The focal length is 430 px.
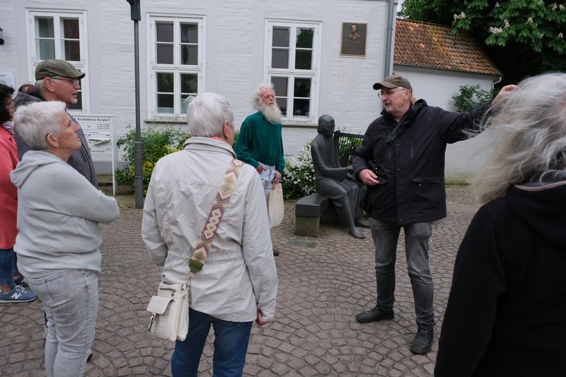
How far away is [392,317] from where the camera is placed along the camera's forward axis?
366 cm

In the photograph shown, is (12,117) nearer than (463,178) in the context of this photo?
Yes

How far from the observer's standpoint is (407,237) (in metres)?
3.19

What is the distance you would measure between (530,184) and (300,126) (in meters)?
8.81

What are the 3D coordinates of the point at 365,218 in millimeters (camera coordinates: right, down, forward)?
(1385, 511, 7203)

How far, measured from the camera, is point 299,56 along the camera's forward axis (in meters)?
9.81

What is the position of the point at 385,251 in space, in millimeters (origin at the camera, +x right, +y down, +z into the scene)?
(816, 499, 3400)

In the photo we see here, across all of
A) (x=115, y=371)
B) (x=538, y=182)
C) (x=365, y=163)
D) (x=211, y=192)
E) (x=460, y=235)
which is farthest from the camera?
(x=460, y=235)

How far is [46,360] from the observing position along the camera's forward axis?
92.0 inches

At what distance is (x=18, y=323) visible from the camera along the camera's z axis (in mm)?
3463

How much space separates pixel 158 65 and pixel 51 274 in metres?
8.22

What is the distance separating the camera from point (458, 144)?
1199cm

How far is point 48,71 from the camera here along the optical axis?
2996 mm

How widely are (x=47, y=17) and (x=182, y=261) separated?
9407 mm

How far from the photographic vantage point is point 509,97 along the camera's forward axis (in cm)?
136

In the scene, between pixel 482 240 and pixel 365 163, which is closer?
pixel 482 240

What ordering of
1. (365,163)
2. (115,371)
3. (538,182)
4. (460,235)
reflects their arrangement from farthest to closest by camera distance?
1. (460,235)
2. (365,163)
3. (115,371)
4. (538,182)

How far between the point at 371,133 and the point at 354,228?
10.5 feet

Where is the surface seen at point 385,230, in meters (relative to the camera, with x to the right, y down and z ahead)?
(0.80, 0.33, 3.34)

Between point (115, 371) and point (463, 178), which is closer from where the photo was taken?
point (115, 371)

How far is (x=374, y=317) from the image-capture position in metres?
3.60

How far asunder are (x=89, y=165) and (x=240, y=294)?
5.13ft

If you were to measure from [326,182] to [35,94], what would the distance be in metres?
4.22
